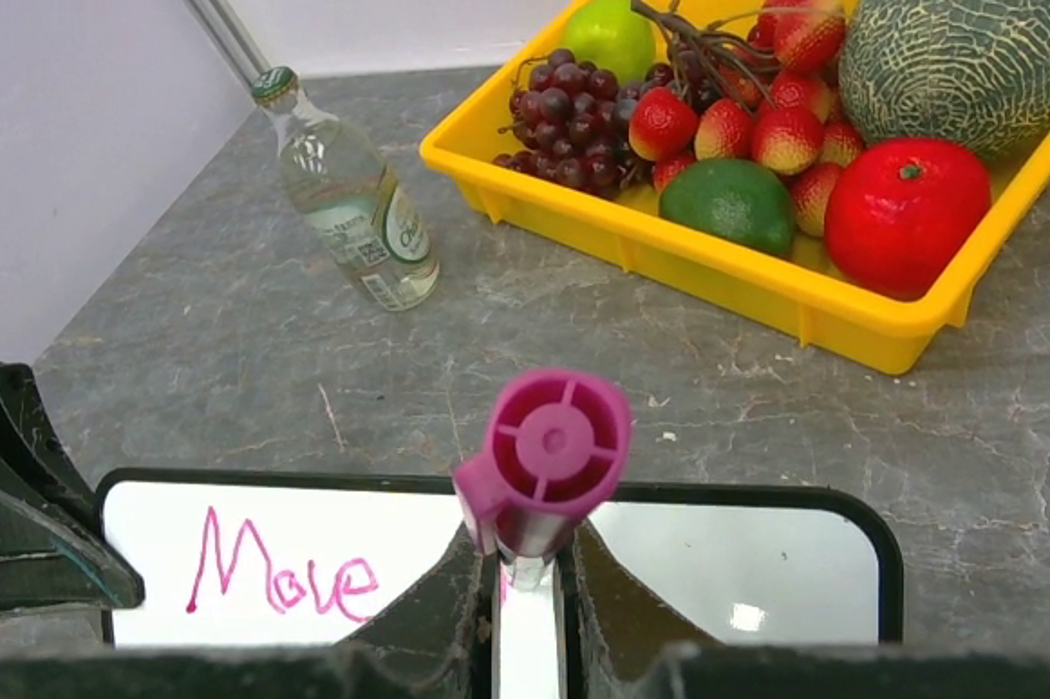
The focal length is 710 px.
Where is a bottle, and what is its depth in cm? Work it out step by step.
Pixel: (344, 188)
Edge pixels: (262, 76), (423, 299)
Size in pixels = sqrt((423 - 262)^2 + (299 - 76)^2) = 275 px
Real size: about 16.8 cm
Depth = focal length * real size / size in pixels = 710 * 16.8 / 275 = 43.4 cm
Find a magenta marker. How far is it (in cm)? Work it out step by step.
Pixel: (552, 461)
Edge pixels: (490, 422), (592, 508)
Size in pixels = sqrt((592 - 490)^2 + (508 - 422)^2) = 133 px
Real size: about 1.4 cm
Depth = focal length * real size / size in pixels = 710 * 1.4 / 133 = 7.5 cm
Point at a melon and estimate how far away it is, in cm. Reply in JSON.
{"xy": [973, 73], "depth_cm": 33.0}
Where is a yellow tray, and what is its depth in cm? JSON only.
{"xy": [801, 297], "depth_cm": 33.4}
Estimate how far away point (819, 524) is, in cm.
18.0
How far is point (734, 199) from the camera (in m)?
0.37
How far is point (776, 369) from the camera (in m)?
0.38
